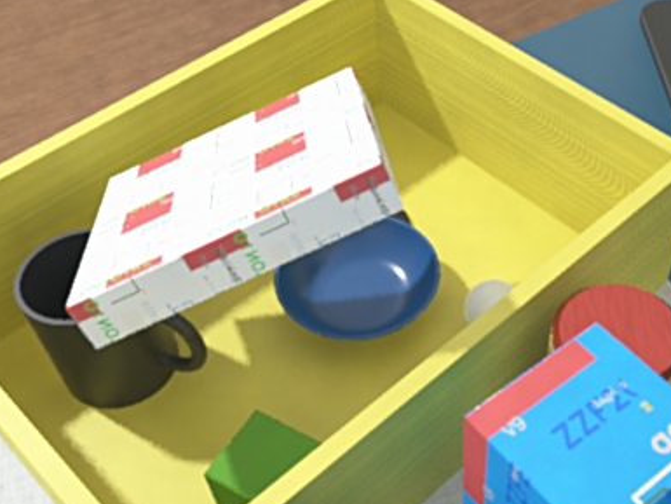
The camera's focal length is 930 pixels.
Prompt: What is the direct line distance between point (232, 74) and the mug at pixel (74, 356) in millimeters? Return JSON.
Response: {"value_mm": 226}

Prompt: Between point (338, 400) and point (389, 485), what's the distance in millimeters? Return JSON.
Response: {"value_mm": 109}

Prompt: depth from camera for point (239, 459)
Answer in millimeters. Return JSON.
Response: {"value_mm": 518}

